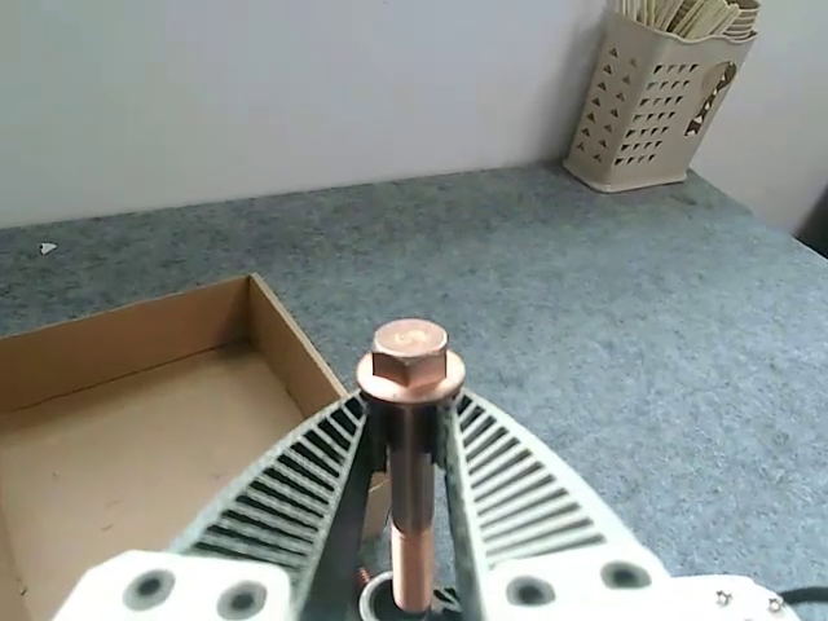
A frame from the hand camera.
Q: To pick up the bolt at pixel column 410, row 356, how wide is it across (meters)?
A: 0.015 meters.
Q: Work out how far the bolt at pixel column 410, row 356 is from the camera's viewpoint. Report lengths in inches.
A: 4.5 inches.
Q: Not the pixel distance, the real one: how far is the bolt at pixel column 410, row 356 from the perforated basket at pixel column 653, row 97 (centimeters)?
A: 56.0 centimeters.
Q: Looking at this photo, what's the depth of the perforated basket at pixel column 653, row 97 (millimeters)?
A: 574 millimeters.
